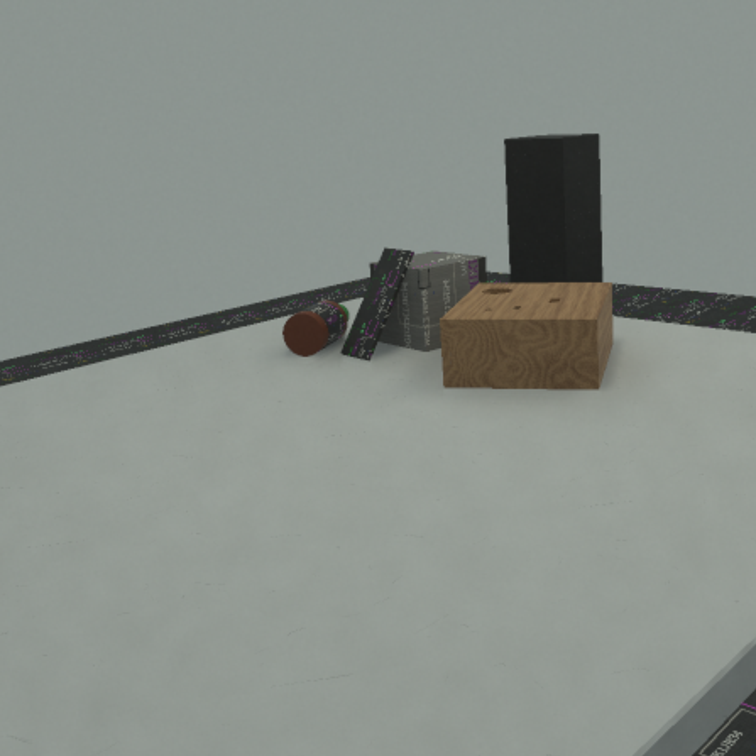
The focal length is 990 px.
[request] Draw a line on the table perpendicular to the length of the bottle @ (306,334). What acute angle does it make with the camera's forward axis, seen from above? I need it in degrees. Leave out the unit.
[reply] 70
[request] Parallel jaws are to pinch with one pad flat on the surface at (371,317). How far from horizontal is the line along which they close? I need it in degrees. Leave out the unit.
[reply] 34
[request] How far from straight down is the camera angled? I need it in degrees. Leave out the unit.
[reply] 74
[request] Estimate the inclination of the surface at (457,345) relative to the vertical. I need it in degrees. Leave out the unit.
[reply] 0
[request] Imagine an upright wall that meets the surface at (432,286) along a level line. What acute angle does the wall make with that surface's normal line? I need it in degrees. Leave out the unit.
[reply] 90
